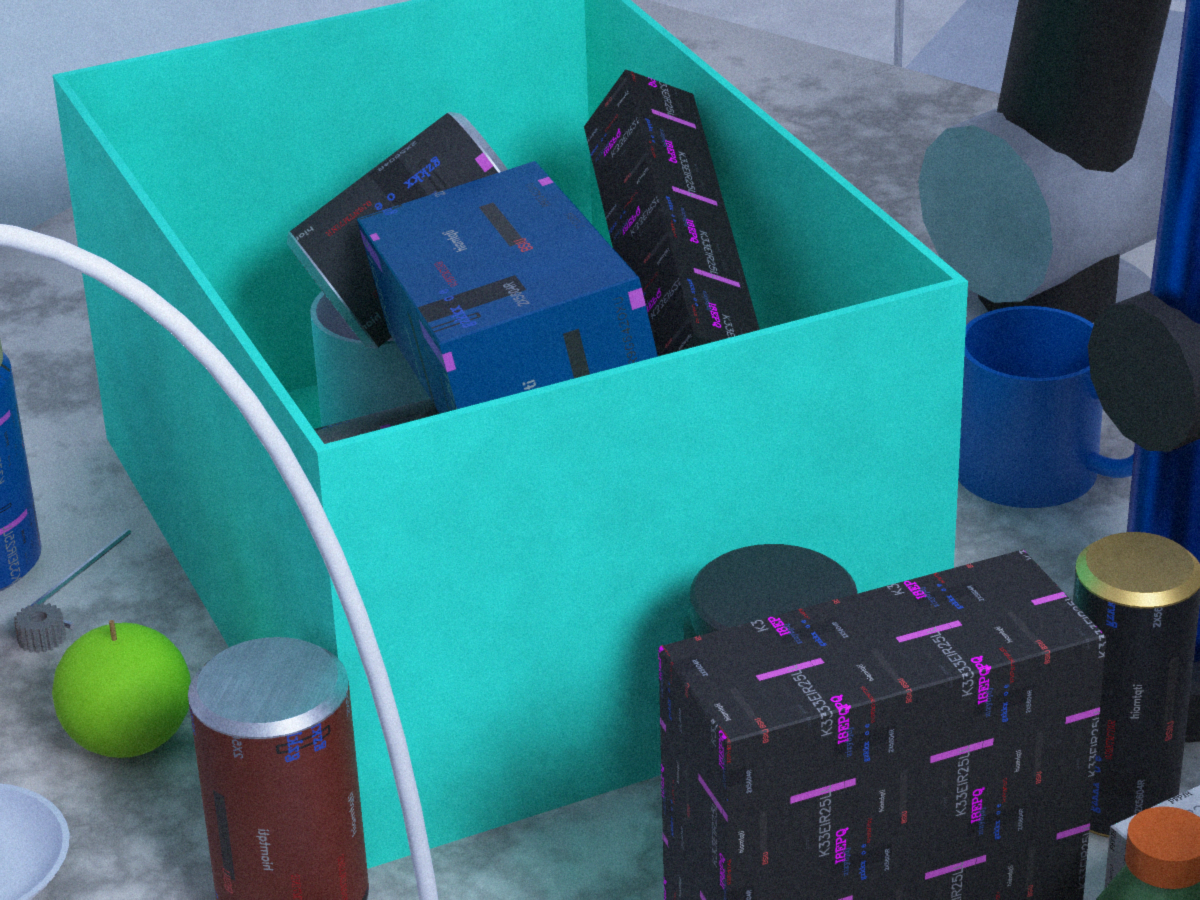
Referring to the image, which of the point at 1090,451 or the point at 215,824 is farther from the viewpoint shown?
the point at 1090,451

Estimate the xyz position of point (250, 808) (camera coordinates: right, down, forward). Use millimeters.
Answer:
(-143, 147, 1128)

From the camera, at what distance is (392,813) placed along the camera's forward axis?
1.205 metres

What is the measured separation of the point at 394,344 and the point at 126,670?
251 mm

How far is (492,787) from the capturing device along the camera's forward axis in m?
1.223

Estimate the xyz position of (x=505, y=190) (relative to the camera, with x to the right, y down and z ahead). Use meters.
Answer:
(-0.046, -0.126, 1.338)

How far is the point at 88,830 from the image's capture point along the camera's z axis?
4.077 ft

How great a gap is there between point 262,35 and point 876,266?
374mm

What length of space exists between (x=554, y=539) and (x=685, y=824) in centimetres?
18.0

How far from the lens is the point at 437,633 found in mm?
1167

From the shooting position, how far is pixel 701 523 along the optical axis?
47.21 inches

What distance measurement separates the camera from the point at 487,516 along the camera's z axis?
1.147m

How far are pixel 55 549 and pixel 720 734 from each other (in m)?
0.570

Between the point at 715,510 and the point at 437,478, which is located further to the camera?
the point at 715,510

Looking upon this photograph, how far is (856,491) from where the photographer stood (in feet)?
4.032

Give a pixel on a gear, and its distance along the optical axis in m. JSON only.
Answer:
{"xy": [39, 627], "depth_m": 1.351}

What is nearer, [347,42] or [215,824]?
[215,824]

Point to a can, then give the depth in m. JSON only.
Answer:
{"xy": [279, 773], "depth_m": 1.118}

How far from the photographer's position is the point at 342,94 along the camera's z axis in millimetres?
1475
